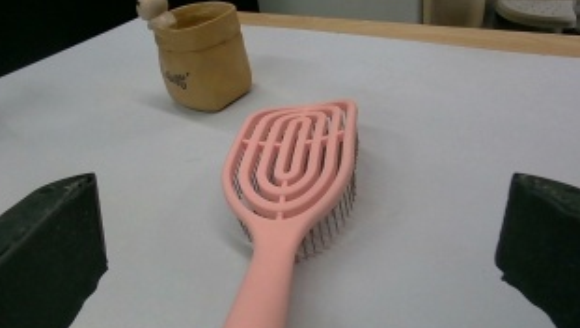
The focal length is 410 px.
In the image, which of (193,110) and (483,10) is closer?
(193,110)

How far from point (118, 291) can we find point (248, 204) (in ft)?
0.272

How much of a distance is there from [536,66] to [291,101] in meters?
0.194

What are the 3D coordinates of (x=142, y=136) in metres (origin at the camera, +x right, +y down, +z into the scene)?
(-0.127, -0.023, 0.341)

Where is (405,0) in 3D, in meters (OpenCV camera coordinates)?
(0.399, -0.568, 1.430)

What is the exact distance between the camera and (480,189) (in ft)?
0.754

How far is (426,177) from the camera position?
244mm

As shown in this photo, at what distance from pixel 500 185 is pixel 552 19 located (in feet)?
5.806

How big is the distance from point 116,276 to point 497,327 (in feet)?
0.604

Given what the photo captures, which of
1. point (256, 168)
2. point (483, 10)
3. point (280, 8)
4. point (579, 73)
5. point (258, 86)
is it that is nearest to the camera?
point (256, 168)

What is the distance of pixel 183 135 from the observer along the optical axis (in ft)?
1.087

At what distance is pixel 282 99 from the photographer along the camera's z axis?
0.354 m

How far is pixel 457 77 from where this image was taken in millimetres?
335

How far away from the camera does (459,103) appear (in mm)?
302

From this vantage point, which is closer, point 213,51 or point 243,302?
point 243,302

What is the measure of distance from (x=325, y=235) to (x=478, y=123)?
0.143 metres

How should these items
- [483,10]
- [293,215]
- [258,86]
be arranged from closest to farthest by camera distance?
1. [293,215]
2. [258,86]
3. [483,10]

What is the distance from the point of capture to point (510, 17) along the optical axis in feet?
5.767

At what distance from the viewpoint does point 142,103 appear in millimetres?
395

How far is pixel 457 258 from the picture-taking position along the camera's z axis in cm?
19.5

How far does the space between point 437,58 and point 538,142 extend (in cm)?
14.1

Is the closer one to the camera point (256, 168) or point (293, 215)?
point (293, 215)

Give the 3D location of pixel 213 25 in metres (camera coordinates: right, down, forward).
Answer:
(-0.061, -0.110, 0.316)
